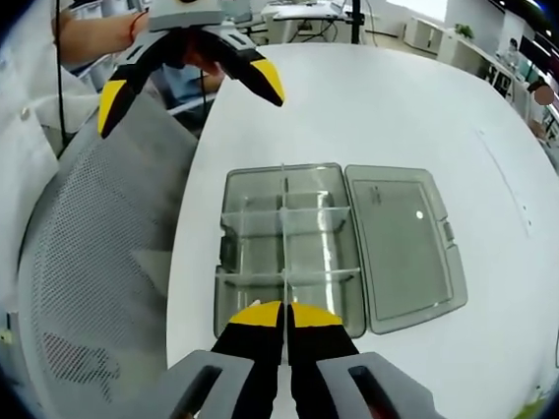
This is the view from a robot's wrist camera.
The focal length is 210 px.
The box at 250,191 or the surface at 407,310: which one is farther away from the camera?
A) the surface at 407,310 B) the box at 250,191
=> B) the box at 250,191
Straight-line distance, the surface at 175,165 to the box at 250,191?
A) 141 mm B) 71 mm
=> A) 141 mm
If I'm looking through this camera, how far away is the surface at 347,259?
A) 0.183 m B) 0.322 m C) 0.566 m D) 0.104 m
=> A) 0.183 m
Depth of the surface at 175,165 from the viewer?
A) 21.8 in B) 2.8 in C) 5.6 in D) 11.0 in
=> D) 11.0 in
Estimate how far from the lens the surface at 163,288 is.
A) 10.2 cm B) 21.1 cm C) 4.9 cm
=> B) 21.1 cm
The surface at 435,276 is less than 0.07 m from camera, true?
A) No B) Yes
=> A) No
